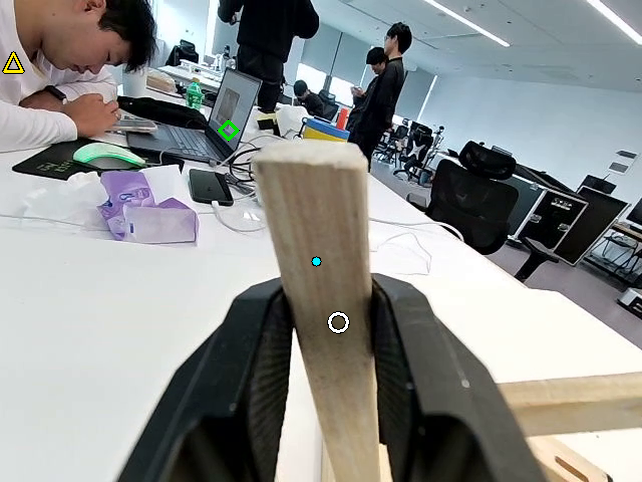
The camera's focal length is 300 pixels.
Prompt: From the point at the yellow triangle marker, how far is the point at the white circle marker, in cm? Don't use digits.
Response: One hundred one centimetres

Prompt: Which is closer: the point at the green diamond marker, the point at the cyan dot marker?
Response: The point at the cyan dot marker

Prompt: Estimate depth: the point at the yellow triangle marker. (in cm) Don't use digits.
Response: Sixty-five centimetres

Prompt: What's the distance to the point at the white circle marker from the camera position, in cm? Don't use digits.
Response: Eight centimetres

